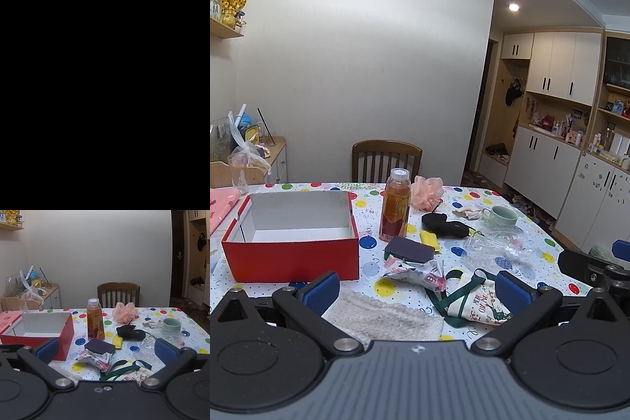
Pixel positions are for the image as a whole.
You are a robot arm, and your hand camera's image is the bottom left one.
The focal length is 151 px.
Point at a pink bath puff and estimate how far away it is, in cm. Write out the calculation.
Location: (124, 315)
Edge pixels: (118, 323), (130, 302)
Apparent size = √((130 − 118)² + (323 − 302)²) = 24 px
Physical size ≈ 12.2 cm
Distance from the camera = focal length × physical size ÷ apparent size = 151 × 12.2 ÷ 24 = 76.8 cm
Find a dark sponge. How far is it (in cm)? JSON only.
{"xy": [99, 346], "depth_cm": 54.7}
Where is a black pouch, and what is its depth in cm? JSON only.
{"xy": [131, 333], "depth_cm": 62.0}
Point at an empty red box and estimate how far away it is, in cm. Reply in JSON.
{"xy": [63, 338], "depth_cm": 51.3}
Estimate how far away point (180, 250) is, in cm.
291.3
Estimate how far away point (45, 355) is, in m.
0.109
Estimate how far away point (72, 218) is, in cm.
132.7
